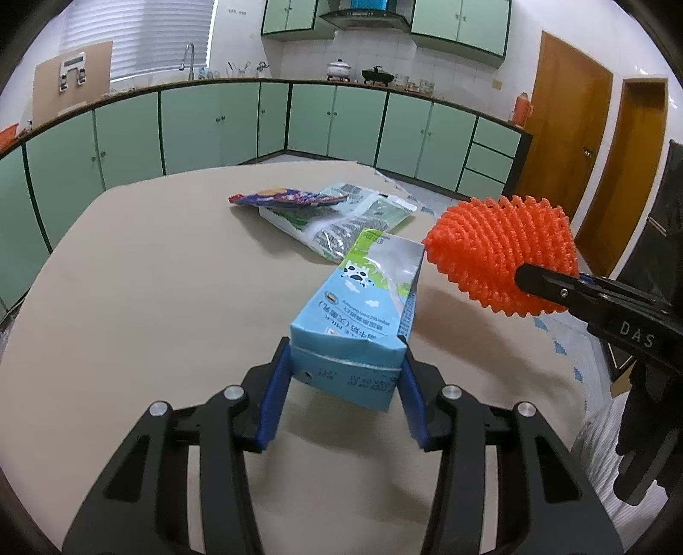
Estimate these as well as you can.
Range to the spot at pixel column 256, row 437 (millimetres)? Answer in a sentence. The range from the camera to the spot at pixel column 256, row 437 is 61 mm.
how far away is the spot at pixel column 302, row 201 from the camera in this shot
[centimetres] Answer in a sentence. Along the camera's viewing axis, the spot at pixel column 302, row 201 is 26.7 cm out.
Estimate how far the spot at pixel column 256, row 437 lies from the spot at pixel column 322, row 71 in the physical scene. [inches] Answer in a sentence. The real-world distance between the spot at pixel column 322, row 71 and the spot at pixel column 256, row 437 is approximately 125.4 in.
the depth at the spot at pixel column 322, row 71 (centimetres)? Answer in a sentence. The spot at pixel column 322, row 71 has a depth from the camera of 220.6 cm.
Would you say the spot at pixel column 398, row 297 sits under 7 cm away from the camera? No
